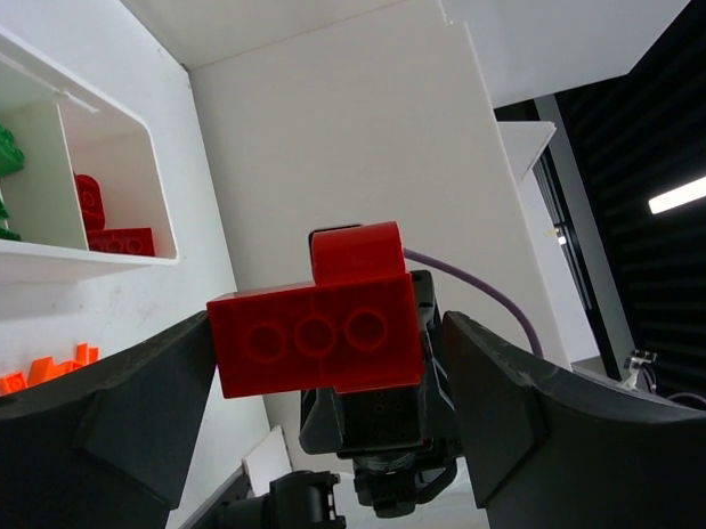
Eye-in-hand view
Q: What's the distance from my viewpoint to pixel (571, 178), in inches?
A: 151.0in
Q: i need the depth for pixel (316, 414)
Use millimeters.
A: 196mm
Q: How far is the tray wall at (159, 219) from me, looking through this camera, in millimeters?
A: 411mm
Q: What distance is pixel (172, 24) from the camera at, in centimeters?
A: 76.4cm
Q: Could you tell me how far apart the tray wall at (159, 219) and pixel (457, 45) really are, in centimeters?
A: 67.4cm
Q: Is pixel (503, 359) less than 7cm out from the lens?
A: no
